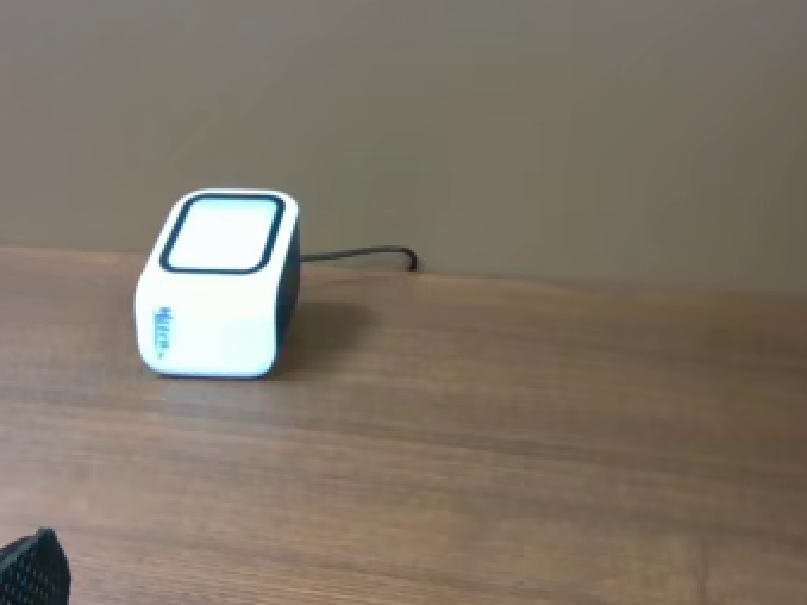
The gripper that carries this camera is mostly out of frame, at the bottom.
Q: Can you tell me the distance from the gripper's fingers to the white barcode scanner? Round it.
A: Around 41 cm to the white barcode scanner.
